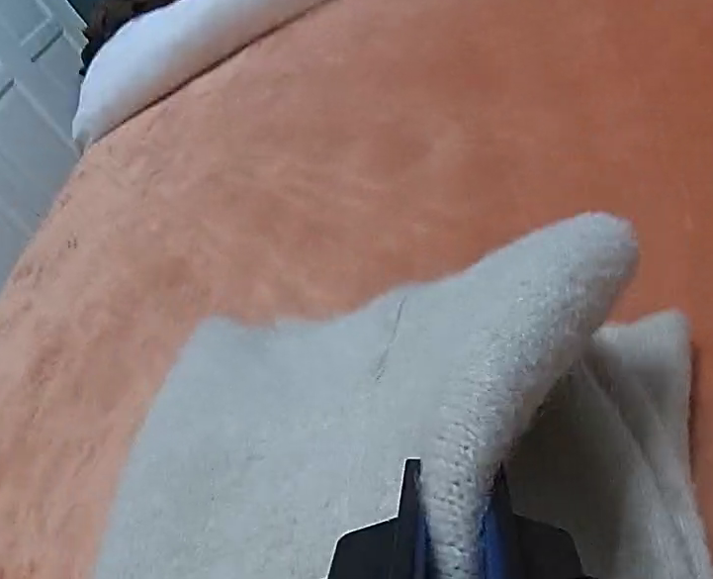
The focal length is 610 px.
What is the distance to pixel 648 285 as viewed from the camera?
0.860 feet

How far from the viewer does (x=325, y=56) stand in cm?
72.6

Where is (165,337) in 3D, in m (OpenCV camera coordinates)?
(-0.156, 0.037, 0.481)

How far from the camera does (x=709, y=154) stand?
29.2cm

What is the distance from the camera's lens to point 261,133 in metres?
0.655

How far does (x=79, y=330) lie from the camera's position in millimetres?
597

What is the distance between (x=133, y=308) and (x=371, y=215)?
0.265m

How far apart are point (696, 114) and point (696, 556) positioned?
0.271 m

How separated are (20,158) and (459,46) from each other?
5.400 ft

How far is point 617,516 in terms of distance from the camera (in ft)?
0.507

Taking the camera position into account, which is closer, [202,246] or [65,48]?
[202,246]

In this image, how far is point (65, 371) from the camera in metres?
0.559

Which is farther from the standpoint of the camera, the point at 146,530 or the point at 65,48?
the point at 65,48

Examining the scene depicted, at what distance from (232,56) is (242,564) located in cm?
96.8

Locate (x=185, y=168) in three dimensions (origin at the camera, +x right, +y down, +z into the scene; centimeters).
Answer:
(-21.2, -14.7, 72.0)

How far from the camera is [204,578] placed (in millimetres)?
199

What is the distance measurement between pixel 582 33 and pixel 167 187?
0.498 metres

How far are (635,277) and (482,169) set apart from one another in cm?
15.3

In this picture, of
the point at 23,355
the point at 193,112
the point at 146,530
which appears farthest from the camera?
the point at 193,112

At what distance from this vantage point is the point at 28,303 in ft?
2.506

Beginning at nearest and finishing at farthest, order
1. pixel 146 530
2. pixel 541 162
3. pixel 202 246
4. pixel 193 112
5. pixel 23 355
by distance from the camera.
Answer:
1. pixel 146 530
2. pixel 541 162
3. pixel 202 246
4. pixel 23 355
5. pixel 193 112

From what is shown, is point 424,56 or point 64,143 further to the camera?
point 64,143

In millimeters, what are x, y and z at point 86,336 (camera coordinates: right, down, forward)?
(-277, 43, 580)
